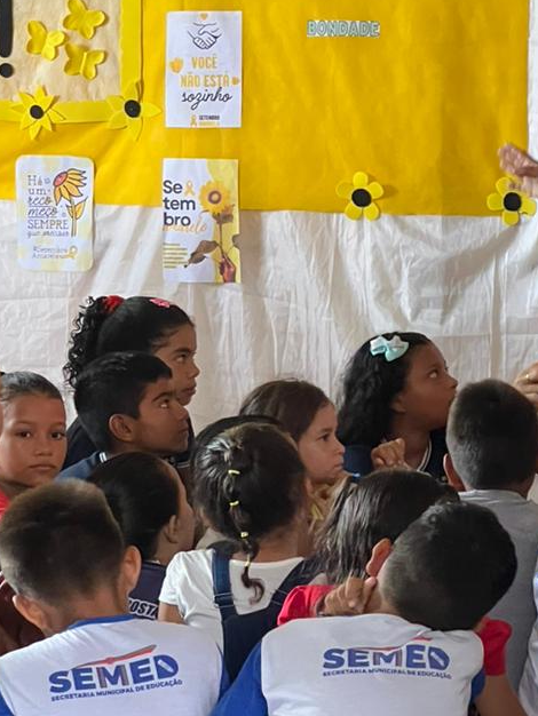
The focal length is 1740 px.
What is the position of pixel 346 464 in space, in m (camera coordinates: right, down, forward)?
(0.17, 0.24, 3.90)

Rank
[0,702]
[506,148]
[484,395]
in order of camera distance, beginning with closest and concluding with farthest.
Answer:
[0,702]
[484,395]
[506,148]

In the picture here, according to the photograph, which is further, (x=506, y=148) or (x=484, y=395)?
(x=506, y=148)

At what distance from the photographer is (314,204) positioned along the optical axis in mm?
5069

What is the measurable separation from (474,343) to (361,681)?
2630mm

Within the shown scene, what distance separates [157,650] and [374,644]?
1.02 ft

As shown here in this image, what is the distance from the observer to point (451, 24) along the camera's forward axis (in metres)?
4.91

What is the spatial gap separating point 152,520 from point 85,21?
2415 mm

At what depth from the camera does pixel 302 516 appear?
285 centimetres

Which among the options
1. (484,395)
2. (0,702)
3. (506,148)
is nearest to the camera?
(0,702)

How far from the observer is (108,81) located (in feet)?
17.0

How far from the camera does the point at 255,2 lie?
5.05 metres

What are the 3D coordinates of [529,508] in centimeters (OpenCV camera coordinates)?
(47, 27, 313)

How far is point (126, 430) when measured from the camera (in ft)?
12.2

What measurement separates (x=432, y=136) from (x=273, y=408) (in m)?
1.65

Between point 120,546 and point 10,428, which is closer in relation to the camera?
point 120,546

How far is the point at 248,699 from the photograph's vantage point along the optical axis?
247 centimetres

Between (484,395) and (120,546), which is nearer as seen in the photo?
(120,546)

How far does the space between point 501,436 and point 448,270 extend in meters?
1.89

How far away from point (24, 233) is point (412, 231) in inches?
46.5

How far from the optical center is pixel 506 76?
490 cm

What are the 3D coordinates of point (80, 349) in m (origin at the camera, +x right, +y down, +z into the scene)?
(-0.47, -0.02, 4.36)

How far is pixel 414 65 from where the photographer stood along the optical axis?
4.94 meters
